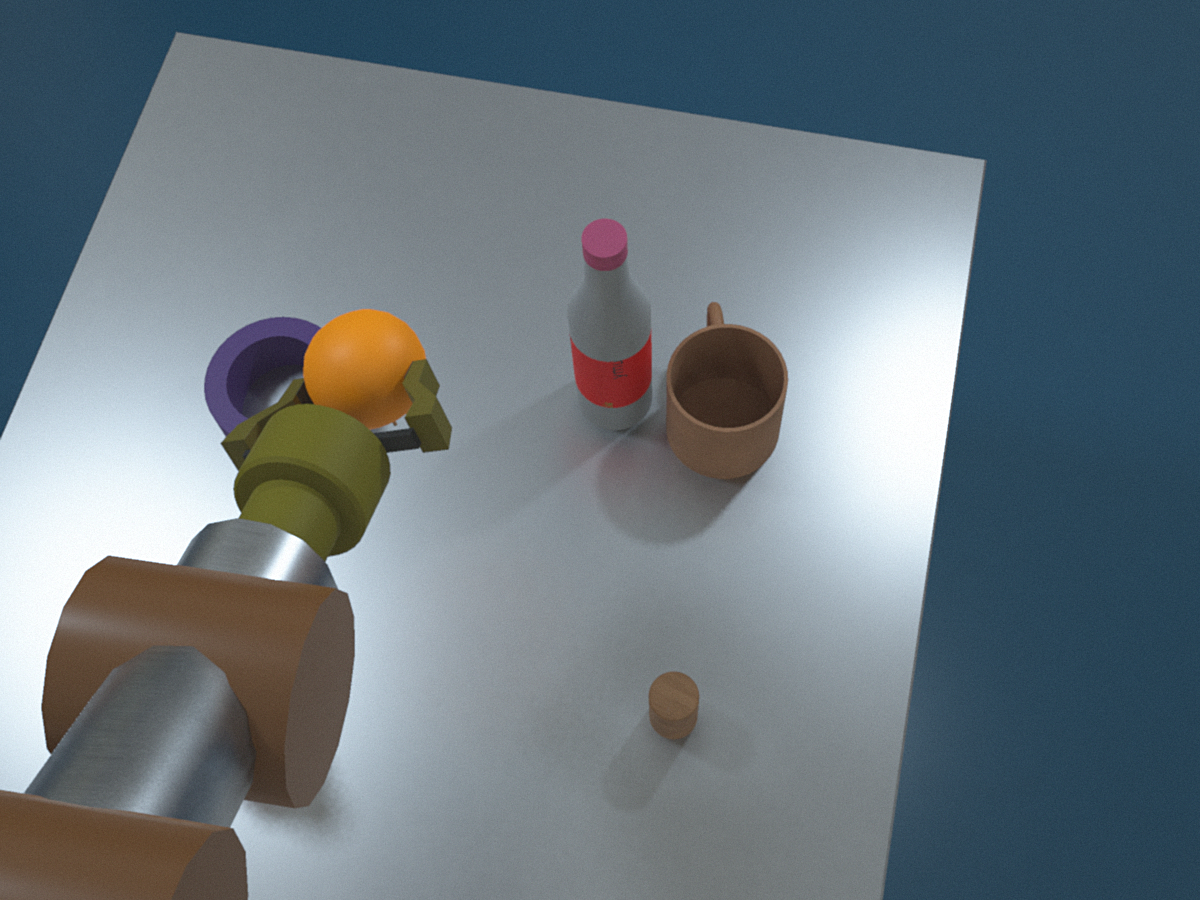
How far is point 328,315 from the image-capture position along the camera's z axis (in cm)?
120.0

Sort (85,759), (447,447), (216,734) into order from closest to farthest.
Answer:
(85,759) → (216,734) → (447,447)

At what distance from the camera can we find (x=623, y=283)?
981 mm

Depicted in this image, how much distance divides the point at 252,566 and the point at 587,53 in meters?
1.73

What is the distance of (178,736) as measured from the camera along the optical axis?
599 millimetres

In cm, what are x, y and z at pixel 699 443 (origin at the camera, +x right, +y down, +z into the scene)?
(7.4, -0.5, 107.7)

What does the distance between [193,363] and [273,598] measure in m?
0.56

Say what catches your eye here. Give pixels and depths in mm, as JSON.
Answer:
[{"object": "bottle", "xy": [610, 332], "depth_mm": 1011}]

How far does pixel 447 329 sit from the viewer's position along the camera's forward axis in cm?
119.0

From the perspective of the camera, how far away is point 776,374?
1095 mm

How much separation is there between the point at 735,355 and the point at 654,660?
0.24 metres

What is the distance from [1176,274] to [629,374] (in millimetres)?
1302

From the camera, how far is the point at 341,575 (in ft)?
3.62

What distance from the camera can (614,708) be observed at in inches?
41.45

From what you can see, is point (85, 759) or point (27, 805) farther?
point (85, 759)

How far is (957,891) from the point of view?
173.4 centimetres

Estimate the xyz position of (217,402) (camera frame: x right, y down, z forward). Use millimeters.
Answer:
(-294, -37, 1116)

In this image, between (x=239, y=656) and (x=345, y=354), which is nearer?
(x=239, y=656)
